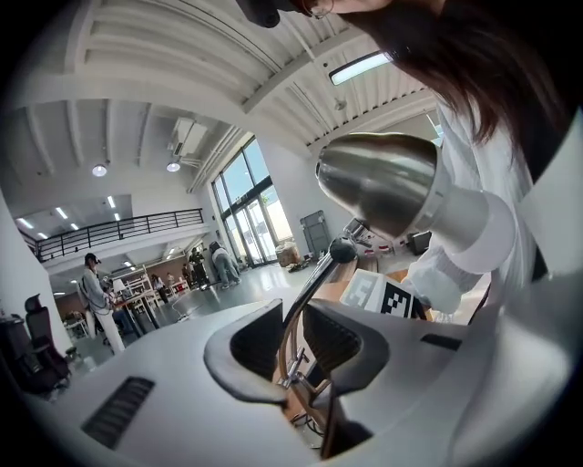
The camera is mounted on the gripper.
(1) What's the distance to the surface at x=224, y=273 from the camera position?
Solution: Somewhere near 3.636 m.
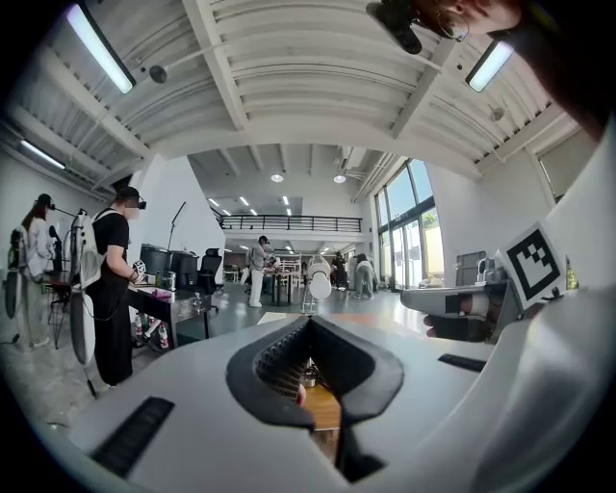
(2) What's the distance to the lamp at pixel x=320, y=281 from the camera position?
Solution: Somewhere near 0.325 m.
